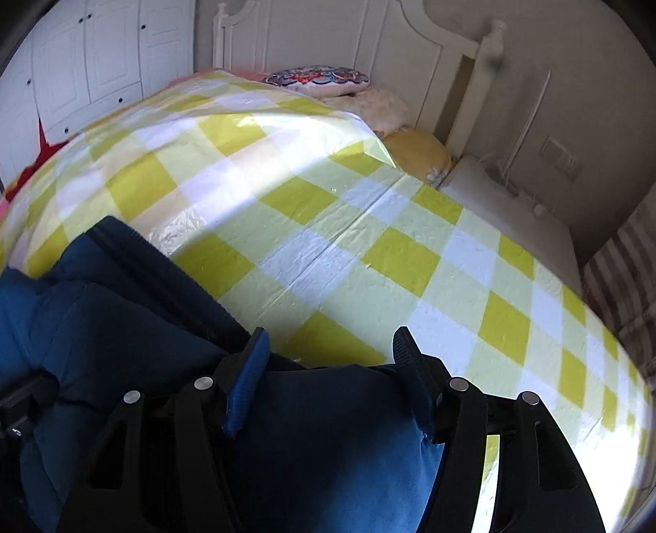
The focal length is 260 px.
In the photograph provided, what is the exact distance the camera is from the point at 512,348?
0.535ft

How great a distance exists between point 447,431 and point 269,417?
6.6 cm

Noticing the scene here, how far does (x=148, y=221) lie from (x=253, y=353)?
160mm

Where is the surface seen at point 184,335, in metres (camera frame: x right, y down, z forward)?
(-0.071, 0.034, 0.111)

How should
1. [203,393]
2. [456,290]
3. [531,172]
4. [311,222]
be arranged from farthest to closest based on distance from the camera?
[531,172] → [311,222] → [456,290] → [203,393]

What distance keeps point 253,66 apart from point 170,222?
55.61 inches

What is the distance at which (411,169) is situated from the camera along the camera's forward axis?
0.62 metres

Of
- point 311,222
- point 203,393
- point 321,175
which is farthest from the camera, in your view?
point 321,175

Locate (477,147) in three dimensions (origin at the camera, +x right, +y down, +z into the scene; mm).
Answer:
(536, -434, 748)

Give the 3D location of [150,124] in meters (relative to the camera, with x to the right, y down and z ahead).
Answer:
(-0.204, -0.164, 0.212)

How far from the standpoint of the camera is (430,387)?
0.08m

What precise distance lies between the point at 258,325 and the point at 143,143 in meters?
0.22

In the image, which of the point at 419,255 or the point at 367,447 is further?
the point at 419,255

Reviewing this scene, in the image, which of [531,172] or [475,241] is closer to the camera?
[475,241]

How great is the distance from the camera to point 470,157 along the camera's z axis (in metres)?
0.76

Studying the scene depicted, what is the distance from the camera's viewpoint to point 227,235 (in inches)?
8.03

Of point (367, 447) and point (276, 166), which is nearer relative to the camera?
point (367, 447)

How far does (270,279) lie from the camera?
0.603 feet

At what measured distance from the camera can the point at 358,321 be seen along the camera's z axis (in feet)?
0.55

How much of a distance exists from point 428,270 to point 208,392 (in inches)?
7.21

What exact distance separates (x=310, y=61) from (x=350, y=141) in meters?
0.97

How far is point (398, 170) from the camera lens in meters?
0.30

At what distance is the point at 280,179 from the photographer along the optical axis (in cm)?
25.6
